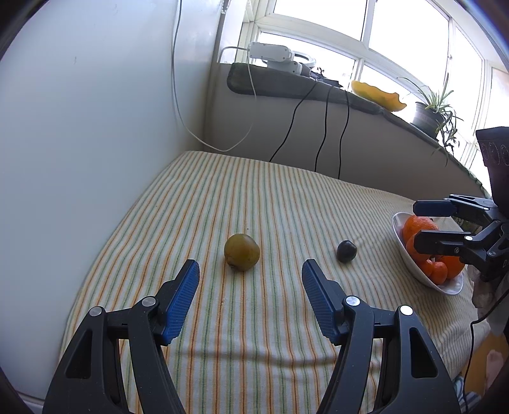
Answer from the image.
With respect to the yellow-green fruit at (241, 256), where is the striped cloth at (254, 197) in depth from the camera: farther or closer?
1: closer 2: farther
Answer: 2
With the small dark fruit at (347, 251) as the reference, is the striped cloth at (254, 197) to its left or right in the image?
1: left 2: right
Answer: 1
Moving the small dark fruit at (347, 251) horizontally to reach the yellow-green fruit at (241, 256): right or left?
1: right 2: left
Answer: 2
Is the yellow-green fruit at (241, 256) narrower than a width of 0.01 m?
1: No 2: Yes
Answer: 1
